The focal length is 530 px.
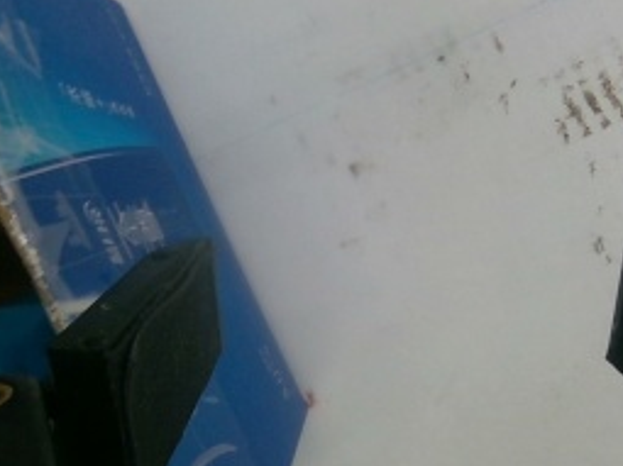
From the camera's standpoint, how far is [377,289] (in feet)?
0.975

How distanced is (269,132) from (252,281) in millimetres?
83

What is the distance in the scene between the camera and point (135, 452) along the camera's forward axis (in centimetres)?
7.0

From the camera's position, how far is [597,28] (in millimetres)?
272

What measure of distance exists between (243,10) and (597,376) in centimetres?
28.6

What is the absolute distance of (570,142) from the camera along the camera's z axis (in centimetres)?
28.0

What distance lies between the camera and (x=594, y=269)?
286 mm

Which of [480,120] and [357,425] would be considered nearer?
[480,120]

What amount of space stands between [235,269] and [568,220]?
0.186m

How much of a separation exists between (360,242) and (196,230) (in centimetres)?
9.1

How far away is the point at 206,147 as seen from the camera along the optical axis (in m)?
0.297

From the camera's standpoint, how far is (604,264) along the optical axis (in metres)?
0.285

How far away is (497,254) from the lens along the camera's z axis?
0.290 m

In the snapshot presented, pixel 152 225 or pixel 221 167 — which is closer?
pixel 152 225

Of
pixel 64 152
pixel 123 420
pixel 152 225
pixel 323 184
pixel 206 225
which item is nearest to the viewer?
pixel 123 420

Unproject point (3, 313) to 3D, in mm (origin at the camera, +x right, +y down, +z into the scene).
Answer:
(-95, 25, 173)

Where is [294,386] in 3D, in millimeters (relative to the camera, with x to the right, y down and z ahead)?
(-9, 86, 299)

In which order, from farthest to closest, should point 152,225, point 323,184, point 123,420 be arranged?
point 323,184 → point 152,225 → point 123,420

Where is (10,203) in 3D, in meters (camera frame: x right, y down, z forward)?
(-0.071, -0.007, 0.134)

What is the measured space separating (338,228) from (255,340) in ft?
0.247

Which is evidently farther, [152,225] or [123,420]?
[152,225]

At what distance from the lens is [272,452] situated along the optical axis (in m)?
0.229

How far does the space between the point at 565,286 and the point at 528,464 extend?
0.357ft
